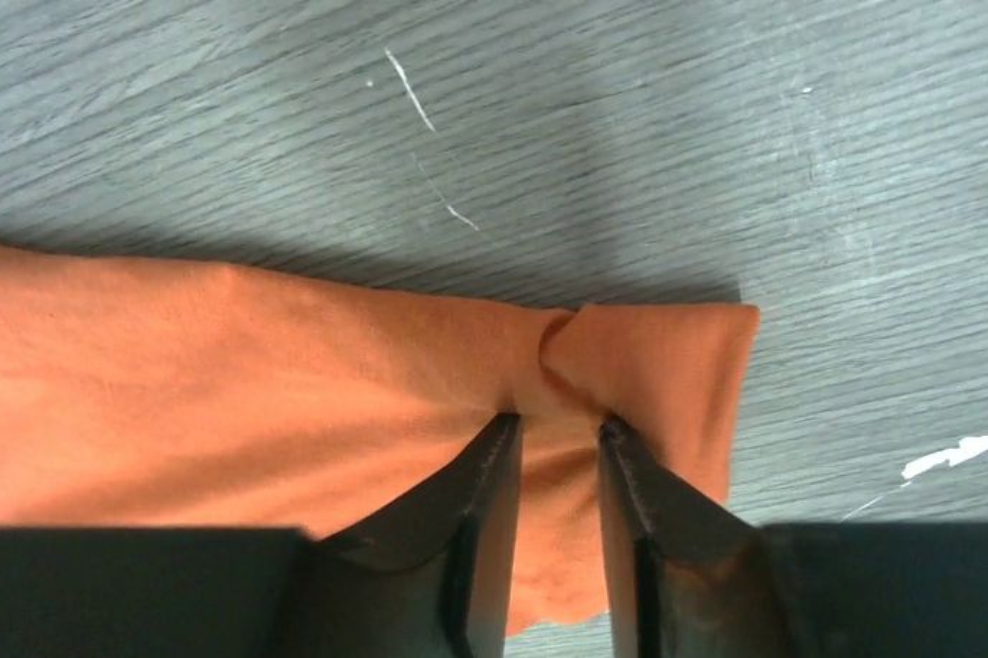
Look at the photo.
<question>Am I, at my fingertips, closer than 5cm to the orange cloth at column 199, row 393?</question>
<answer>no</answer>
